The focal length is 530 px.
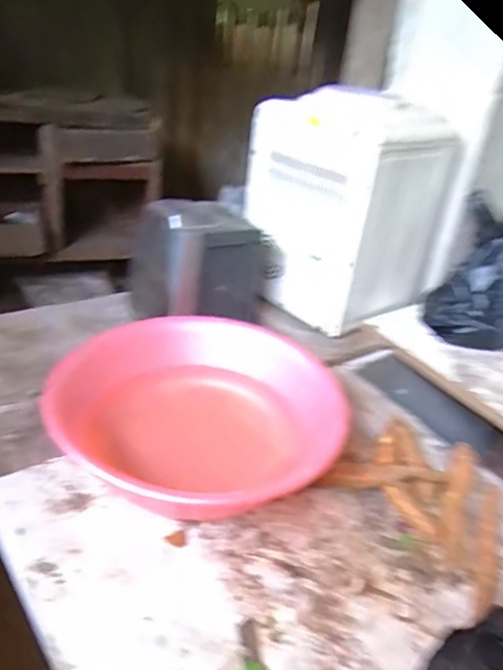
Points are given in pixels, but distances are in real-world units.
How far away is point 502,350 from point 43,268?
181.7 centimetres

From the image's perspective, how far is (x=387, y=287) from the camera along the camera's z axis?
3.775 feet

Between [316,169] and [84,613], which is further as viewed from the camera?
[316,169]

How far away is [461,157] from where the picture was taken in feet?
3.612

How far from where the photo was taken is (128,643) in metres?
0.551

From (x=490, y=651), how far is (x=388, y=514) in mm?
252

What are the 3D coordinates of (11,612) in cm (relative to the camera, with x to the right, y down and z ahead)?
(-51.6, 59.8, 113.0)

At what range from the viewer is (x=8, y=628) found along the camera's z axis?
1.121 m

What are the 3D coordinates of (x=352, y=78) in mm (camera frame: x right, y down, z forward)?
(296, -750, 1534)

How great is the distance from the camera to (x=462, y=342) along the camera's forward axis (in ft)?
3.545

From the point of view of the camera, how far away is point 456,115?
1105 mm

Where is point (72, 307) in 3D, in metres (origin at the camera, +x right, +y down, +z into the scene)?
(-0.379, -0.058, 1.114)

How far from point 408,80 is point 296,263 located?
49.1 centimetres

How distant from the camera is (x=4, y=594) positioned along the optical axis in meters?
1.130

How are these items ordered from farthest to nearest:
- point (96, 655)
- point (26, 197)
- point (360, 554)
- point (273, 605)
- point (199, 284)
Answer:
point (26, 197) > point (199, 284) > point (360, 554) > point (273, 605) > point (96, 655)

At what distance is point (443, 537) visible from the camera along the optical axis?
0.702 meters

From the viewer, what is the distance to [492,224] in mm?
1160

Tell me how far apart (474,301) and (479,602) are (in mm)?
598

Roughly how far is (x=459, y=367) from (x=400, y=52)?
2.366ft

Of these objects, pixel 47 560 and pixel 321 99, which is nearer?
pixel 47 560

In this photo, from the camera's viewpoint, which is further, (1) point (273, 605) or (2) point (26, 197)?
(2) point (26, 197)

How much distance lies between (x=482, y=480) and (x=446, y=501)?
7.6 cm

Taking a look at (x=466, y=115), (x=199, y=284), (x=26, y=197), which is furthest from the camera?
(x=26, y=197)
